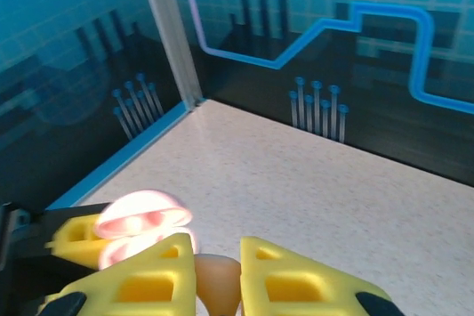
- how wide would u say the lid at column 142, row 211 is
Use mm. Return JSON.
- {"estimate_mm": 22}
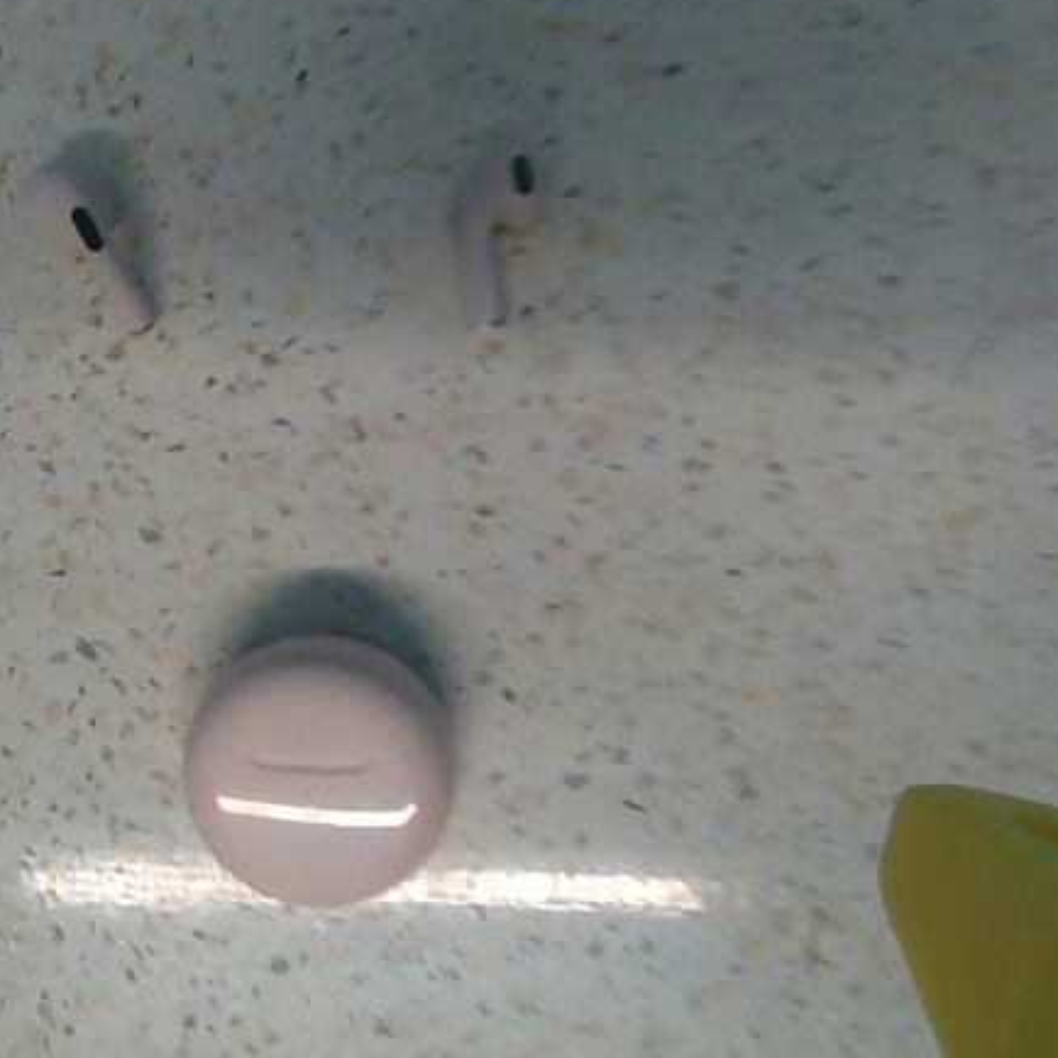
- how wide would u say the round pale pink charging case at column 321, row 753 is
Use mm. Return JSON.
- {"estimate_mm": 48}
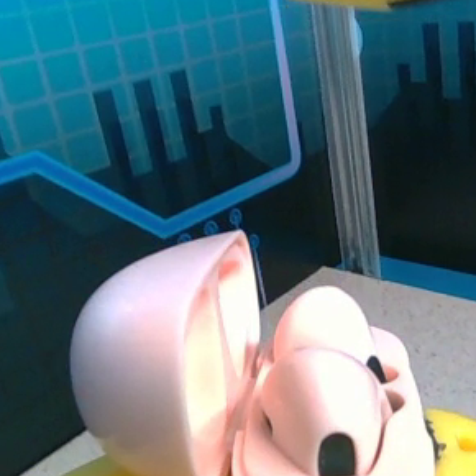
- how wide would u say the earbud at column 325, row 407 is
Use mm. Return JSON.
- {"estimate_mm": 12}
